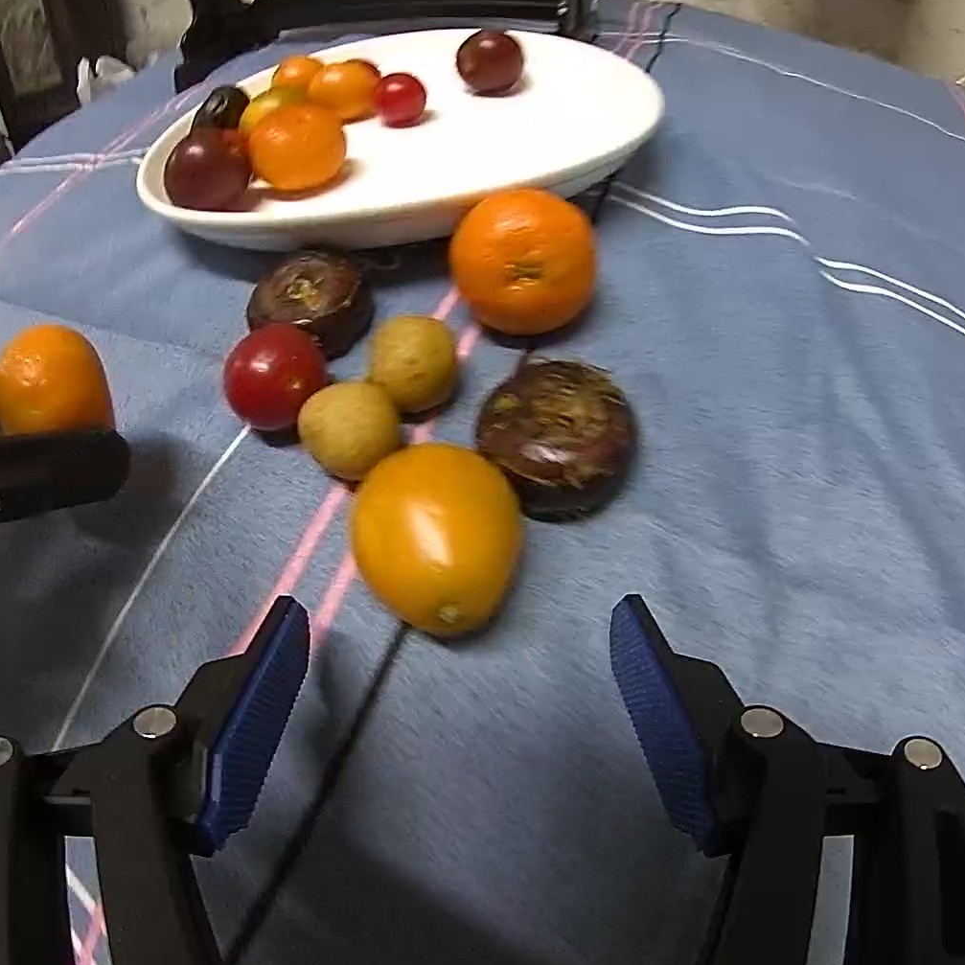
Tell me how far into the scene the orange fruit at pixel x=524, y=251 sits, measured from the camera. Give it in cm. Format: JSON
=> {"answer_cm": 15.9}
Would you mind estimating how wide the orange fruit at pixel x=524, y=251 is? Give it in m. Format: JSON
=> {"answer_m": 0.043}
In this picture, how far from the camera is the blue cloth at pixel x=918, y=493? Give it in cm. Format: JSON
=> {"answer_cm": 13.7}
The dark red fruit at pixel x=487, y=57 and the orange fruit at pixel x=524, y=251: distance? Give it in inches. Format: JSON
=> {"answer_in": 7.9}
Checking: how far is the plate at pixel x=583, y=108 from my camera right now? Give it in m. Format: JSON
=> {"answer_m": 0.266}
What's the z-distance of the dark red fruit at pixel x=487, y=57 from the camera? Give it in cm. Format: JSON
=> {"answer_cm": 27.5}
